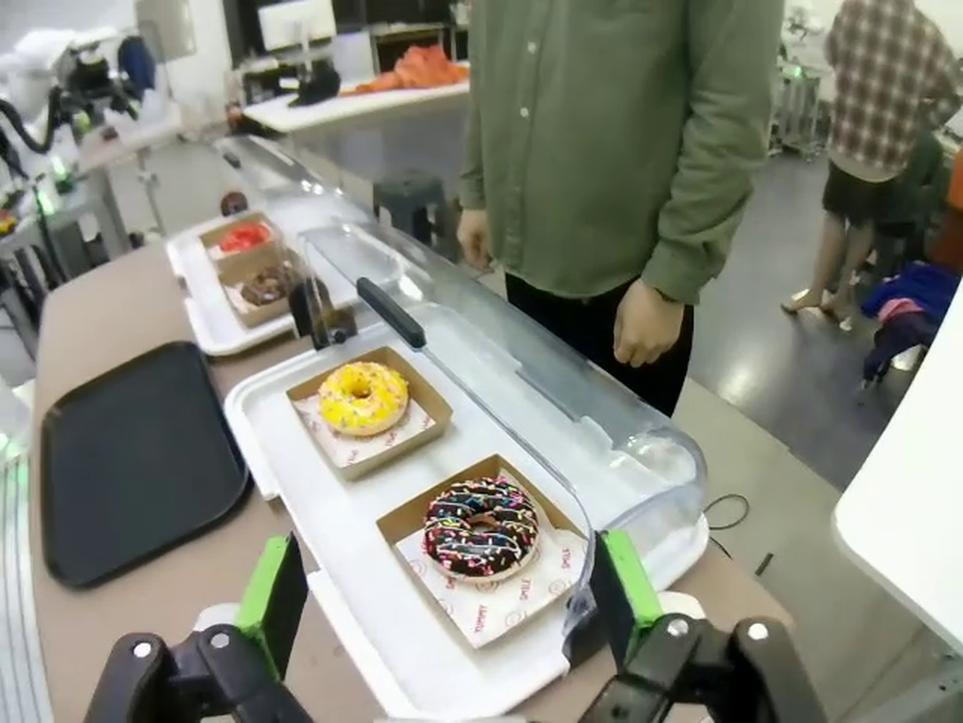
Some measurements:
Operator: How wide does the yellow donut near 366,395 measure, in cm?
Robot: 8.9
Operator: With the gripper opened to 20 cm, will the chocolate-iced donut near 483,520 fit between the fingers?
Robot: Yes.
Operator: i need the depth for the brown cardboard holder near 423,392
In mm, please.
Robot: 572
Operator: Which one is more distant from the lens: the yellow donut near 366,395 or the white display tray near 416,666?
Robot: yellow donut
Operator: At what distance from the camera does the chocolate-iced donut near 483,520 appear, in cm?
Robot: 42.8
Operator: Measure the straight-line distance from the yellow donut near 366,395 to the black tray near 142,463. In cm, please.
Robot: 28.0
